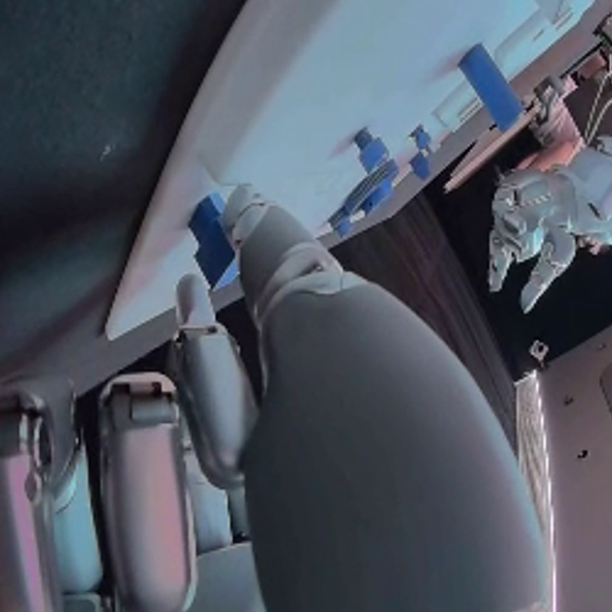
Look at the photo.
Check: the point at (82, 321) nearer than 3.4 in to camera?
no
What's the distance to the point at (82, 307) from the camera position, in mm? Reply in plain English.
Seen from the camera, the point at (82, 307) lies at a depth of 133 mm.
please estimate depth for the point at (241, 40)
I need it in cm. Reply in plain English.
The depth of the point at (241, 40) is 7.7 cm.
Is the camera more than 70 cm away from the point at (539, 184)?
no
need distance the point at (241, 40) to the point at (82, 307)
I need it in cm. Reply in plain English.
The 3D distance between the point at (241, 40) and the point at (82, 307) comes to 11.8 cm.
